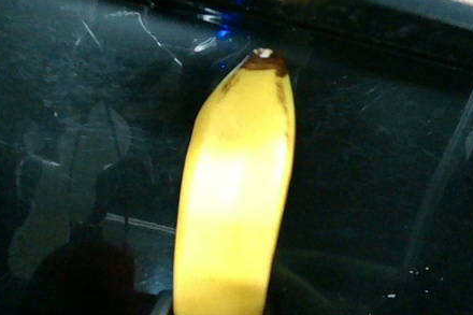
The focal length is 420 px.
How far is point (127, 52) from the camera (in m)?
0.163
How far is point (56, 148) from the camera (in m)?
0.177
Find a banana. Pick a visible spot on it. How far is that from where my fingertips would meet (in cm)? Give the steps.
Where the fingertips would meet: at (222, 314), depth ~ 16.4 cm
Banana: at (239, 158), depth ~ 13.3 cm
Forward = object depth - fingertip depth = 13.3 - 16.4 = -3.1 cm
Right of the fingertips ~ 0.7 cm
Down from the fingertips ~ -6.2 cm
Distance = sqrt(forward**2 + right**2 + down**2) = sqrt((-3.1)**2 + 0.7**2 + (-6.2)**2) = 7.0 cm
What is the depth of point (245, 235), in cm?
13.6
